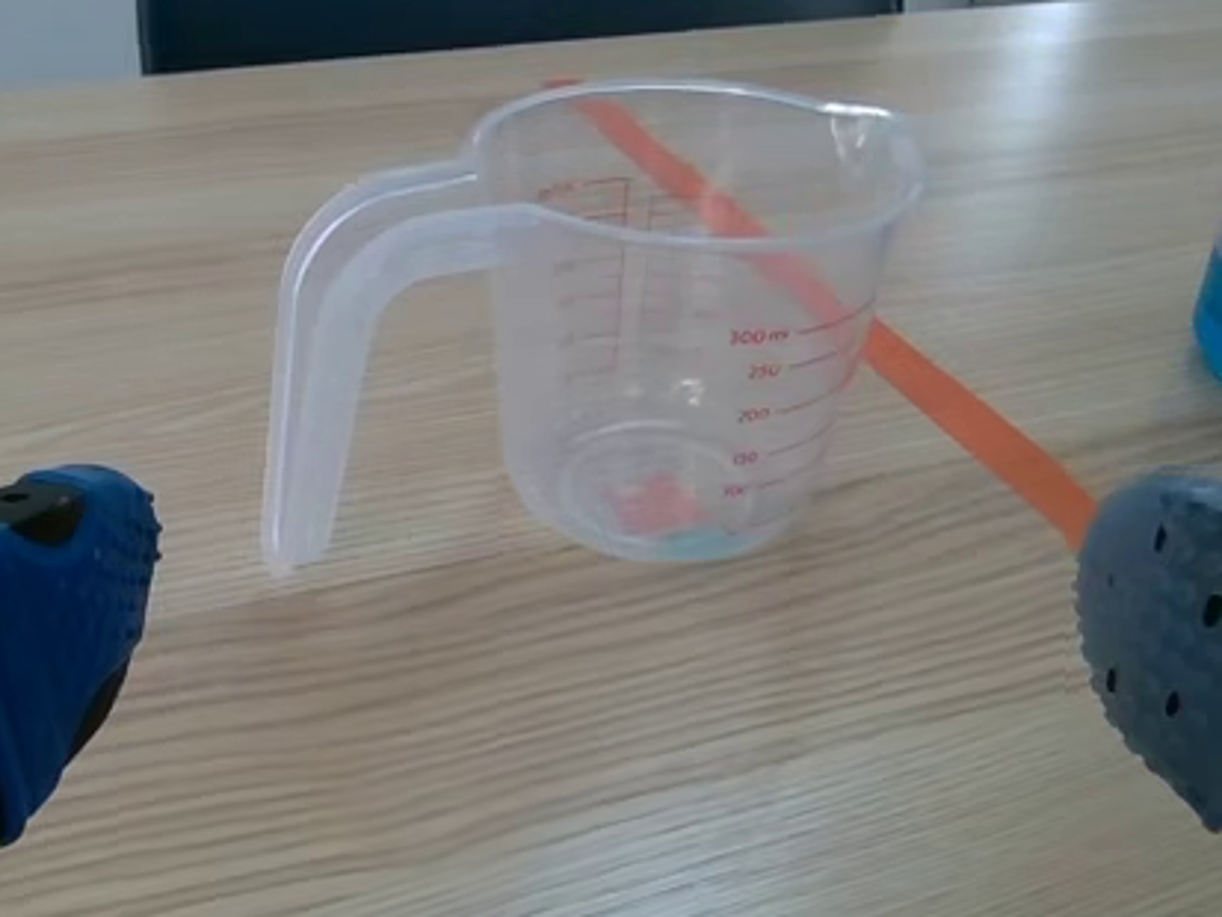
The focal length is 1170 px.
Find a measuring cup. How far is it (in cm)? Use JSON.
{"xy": [670, 386], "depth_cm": 23.2}
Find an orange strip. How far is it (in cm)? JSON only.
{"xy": [948, 400], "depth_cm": 33.5}
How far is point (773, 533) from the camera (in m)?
0.279
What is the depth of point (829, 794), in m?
0.221
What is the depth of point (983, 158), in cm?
49.2
